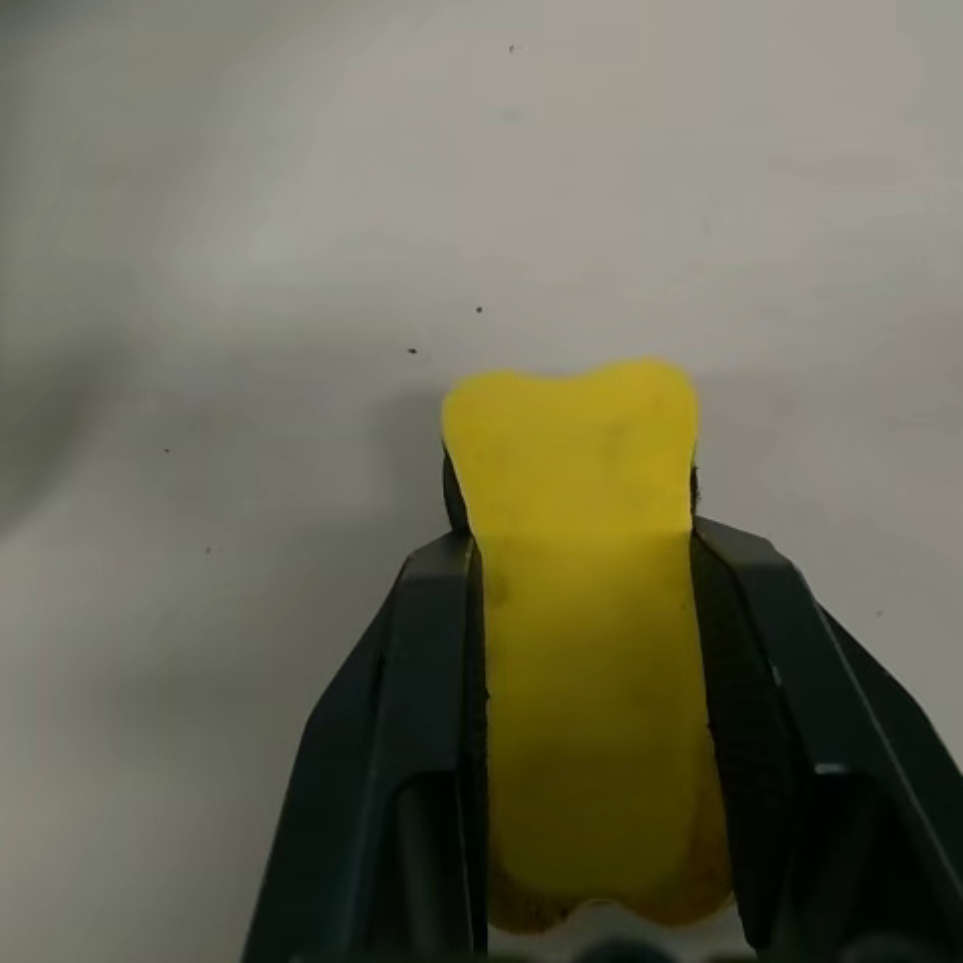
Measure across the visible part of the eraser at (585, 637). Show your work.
True size ≈ 6.1 cm
Endpoints: (568, 378), (604, 900)
Apparent size = √((604 - 568)² + (900 - 378)²) = 523 px
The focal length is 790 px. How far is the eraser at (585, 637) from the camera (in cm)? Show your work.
Distance from the camera = focal length · true size / apparent size = 790 · 6.1 / 523 = 9.2 cm
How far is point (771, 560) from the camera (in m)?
0.081
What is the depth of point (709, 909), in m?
0.077
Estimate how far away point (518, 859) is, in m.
0.079
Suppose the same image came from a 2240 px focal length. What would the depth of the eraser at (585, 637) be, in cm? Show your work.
Distance from the camera = focal length · true size / apparent size = 2240 · 6.1 / 523 = 26.1 cm
